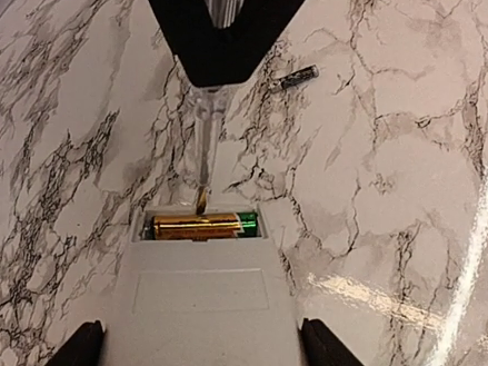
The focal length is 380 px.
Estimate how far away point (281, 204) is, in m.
0.26
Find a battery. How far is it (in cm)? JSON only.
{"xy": [211, 225], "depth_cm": 14.6}
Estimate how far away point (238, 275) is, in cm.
10.6
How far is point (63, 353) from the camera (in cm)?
7.5
